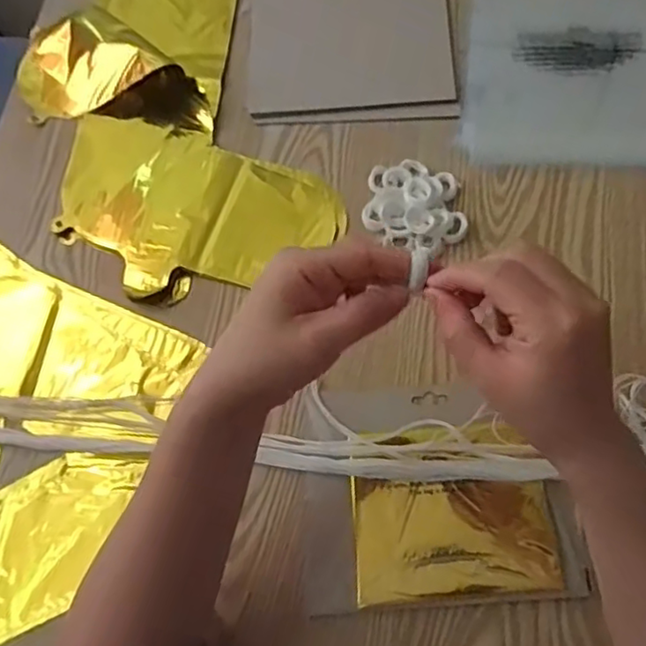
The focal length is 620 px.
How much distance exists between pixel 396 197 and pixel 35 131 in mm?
357

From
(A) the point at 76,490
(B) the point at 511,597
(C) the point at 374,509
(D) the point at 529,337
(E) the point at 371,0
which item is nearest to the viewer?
(D) the point at 529,337

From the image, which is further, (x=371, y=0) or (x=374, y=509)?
(x=371, y=0)

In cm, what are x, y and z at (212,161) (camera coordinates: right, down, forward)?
(-9.5, -14.3, 60.4)

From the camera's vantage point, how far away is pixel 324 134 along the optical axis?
60.1 cm

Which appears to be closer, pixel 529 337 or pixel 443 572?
pixel 529 337

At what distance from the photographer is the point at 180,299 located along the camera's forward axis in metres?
0.550

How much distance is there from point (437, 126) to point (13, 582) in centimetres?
51.0

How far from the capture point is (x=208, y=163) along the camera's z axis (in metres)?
0.603

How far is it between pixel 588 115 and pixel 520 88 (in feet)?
0.221

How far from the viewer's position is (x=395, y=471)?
44.6 centimetres

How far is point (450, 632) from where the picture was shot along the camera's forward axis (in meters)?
0.398

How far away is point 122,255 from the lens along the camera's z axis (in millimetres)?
569

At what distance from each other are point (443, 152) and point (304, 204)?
135 millimetres

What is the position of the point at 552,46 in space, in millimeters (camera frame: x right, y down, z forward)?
(223, -263, 606)

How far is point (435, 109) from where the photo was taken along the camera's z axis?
59.2cm

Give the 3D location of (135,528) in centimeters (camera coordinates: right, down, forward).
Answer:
(-10.1, 11.3, 34.5)

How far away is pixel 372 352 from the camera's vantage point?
1.653 feet

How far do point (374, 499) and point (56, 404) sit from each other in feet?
0.876

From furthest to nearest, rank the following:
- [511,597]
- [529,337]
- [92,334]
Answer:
[92,334] > [511,597] > [529,337]

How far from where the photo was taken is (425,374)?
484 millimetres

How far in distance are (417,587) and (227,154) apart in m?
0.415
